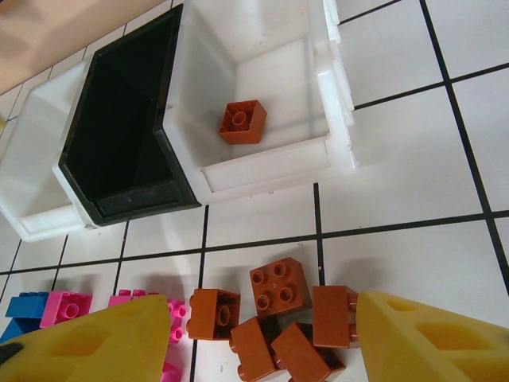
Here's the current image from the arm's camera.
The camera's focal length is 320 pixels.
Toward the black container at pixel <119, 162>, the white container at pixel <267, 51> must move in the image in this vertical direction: down.
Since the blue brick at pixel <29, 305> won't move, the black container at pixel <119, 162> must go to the left in the image to meet it.
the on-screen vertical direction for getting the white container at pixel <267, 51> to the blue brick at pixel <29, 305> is down
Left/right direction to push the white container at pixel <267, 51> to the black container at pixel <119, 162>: left.
